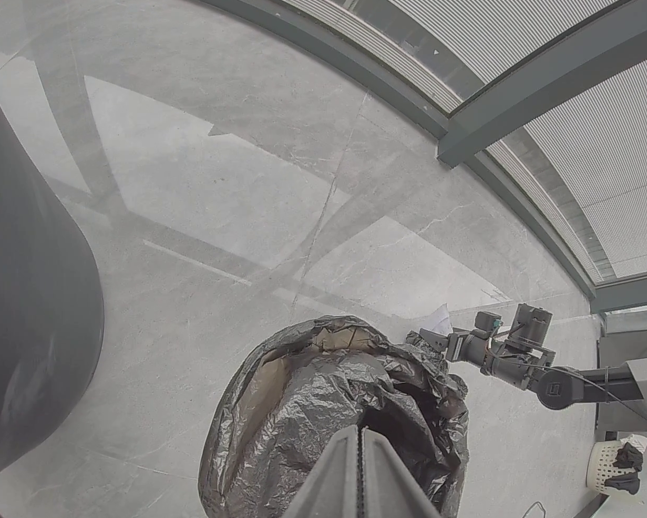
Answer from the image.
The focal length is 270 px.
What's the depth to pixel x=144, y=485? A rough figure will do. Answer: 0.26 meters
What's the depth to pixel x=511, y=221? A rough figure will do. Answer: 0.86 meters
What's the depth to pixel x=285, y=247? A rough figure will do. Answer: 0.46 meters
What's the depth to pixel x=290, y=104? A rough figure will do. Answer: 0.56 meters
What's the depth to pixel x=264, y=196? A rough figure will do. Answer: 0.47 meters
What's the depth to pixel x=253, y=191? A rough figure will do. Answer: 0.47 meters
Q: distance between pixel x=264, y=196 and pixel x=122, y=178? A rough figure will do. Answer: 0.24 meters
